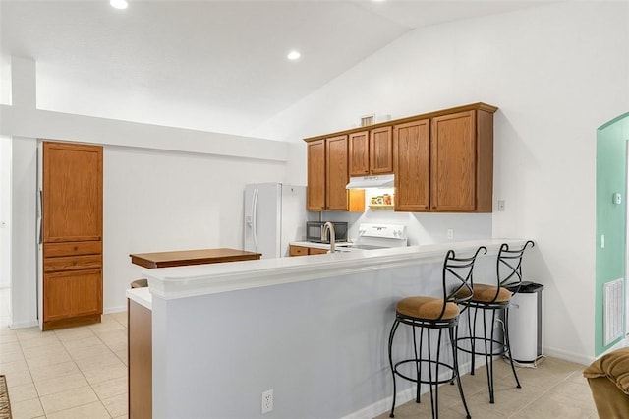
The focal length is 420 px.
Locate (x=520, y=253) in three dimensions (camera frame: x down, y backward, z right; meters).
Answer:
(0.40, -3.85, 1.90)

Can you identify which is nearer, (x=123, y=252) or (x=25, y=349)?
(x=25, y=349)

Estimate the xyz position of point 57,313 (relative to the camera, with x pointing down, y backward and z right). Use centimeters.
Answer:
(117, -469, -289)

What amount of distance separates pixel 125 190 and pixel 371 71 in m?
3.67

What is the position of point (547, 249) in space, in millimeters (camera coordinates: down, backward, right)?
(375, -3928, 2200)

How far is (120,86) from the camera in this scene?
5.43m

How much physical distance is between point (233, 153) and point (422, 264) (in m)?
4.16

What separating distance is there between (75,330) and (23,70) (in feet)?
9.76

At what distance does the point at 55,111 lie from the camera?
5.28 m

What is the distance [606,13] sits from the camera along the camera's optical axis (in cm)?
355

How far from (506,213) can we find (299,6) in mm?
3026

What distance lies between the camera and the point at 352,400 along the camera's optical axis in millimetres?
2592

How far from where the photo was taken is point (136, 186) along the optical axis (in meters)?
5.61

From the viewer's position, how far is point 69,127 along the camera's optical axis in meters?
4.96

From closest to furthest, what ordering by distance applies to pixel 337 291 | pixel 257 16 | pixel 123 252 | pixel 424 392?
1. pixel 337 291
2. pixel 424 392
3. pixel 257 16
4. pixel 123 252

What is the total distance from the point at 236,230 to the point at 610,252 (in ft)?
15.9

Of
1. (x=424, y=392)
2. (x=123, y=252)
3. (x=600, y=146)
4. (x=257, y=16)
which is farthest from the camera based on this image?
(x=123, y=252)

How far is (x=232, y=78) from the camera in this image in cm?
568

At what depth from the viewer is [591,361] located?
12.0 feet

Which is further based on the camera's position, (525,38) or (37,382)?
(525,38)

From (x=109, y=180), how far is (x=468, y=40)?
4.65 meters

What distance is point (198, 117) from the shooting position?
6.69 meters
